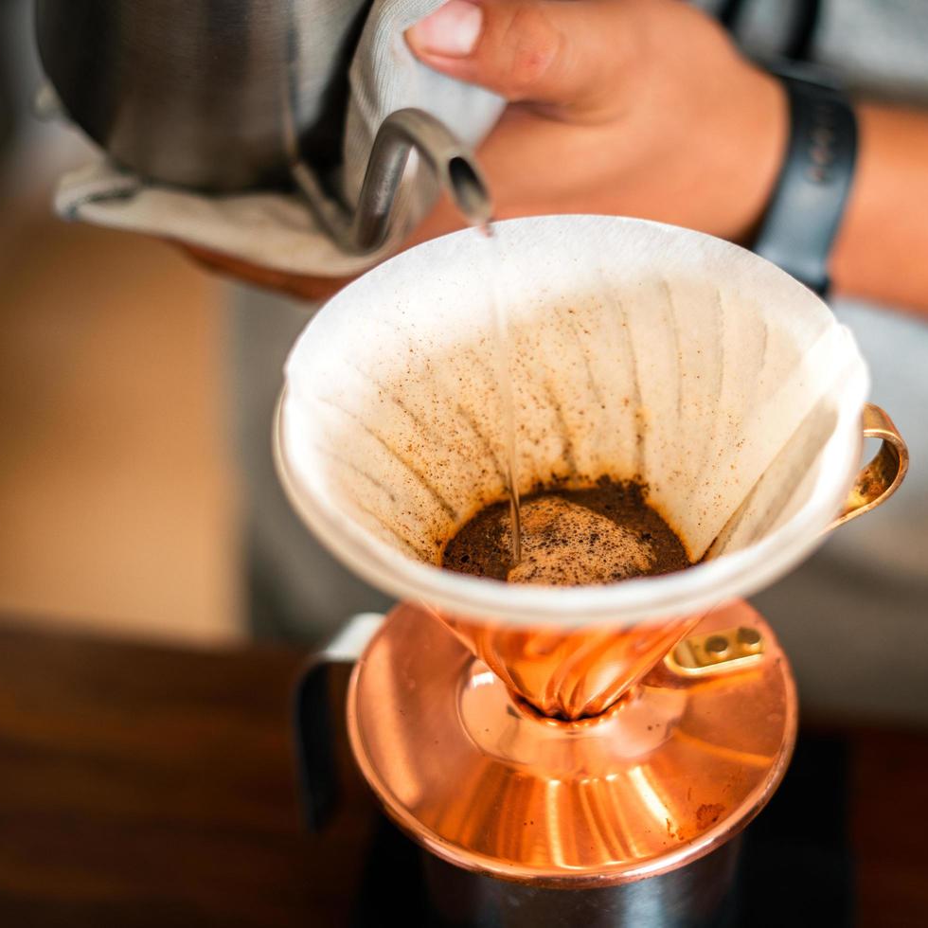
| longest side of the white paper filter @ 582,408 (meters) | 0.116 |
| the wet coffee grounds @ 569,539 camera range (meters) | 0.382 |
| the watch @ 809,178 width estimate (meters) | 0.019 |
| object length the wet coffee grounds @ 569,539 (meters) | 0.047 |
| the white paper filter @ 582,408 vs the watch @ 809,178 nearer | white paper filter |
